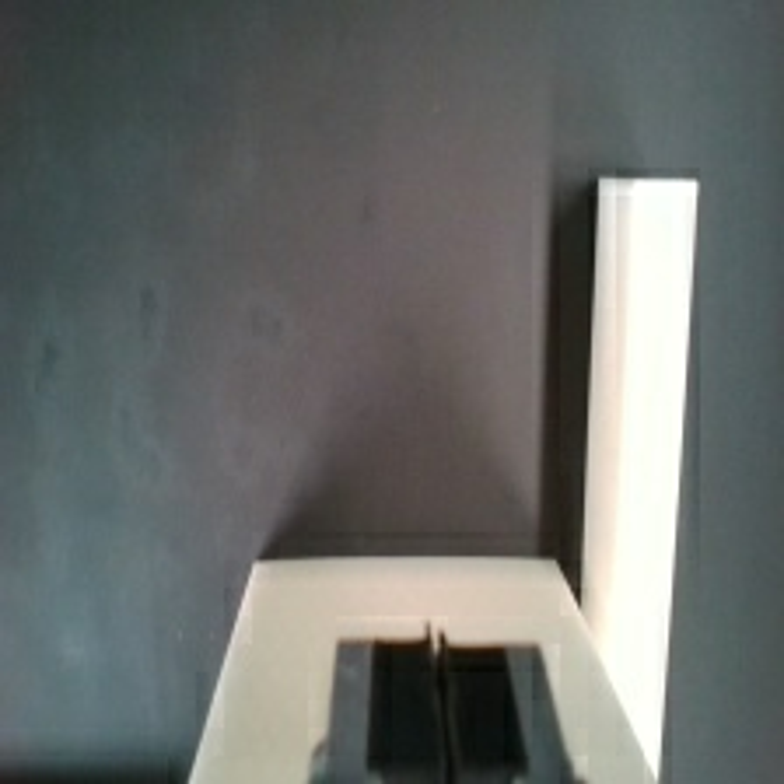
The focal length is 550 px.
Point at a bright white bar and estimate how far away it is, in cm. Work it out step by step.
Pixel: (645, 225)
Endpoints: (591, 471), (678, 476)
Apparent size = sqrt((678 - 591)**2 + (476 - 471)**2) = 87 px
Actual size ~ 3.0 cm
Depth = focal length * actual size / apparent size = 550 * 3.0 / 87 = 19.0 cm
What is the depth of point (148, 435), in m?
0.21
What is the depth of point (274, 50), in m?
0.20
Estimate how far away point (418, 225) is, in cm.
20.6
